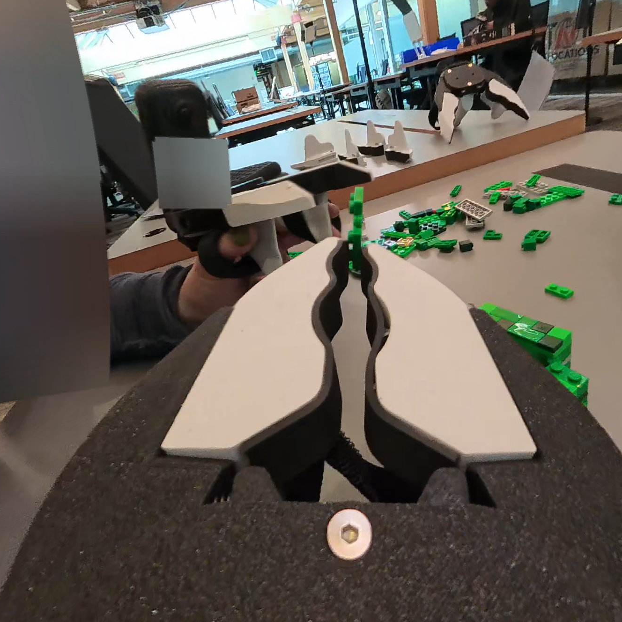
Of the point at 220,423 and the assembly located at 541,344, the one nearer the lens is the point at 220,423.
The straight-line distance between the assembly located at 541,344 and the point at 220,423 is 157 mm.
The camera is separated from the point at 359,455 by 187 mm.
Of the point at 533,91 and the point at 596,264, the shallower in depth is the point at 596,264.
